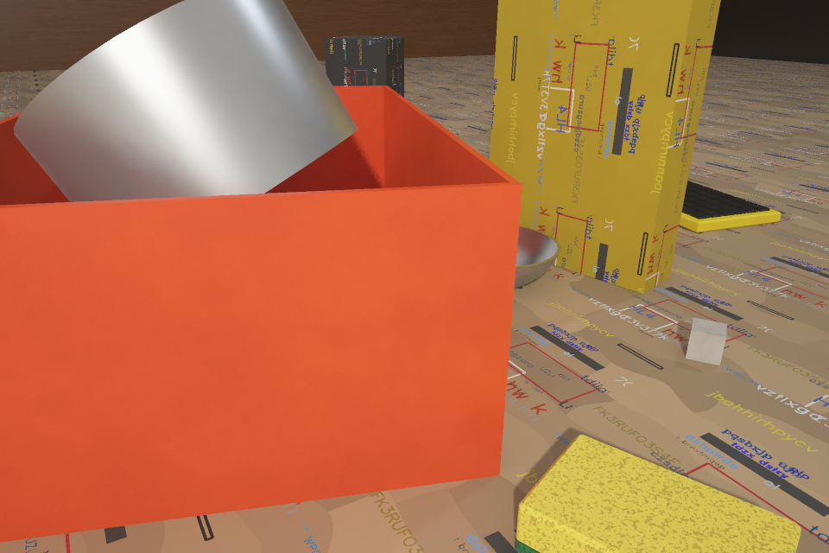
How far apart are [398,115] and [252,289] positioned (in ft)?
1.085

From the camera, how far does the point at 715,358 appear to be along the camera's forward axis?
0.469m

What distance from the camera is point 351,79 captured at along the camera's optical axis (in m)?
0.698

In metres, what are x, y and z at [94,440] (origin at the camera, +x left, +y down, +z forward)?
(0.153, 0.078, 0.298)

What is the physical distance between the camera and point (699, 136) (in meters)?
1.310

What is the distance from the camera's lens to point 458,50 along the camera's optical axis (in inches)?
133.52

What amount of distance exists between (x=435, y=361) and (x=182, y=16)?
207 millimetres

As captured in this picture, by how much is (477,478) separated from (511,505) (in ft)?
0.086

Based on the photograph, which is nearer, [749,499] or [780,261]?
[749,499]

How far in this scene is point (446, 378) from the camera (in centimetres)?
32.4

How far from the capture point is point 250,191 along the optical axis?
315mm

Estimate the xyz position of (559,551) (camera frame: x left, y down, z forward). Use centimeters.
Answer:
(-6.7, 12.7, 29.0)

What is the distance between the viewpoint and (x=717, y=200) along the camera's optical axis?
813 millimetres

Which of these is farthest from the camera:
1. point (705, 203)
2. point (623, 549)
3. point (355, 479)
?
point (705, 203)

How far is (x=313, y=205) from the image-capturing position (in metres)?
0.275

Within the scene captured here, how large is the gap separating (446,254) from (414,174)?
0.232 meters
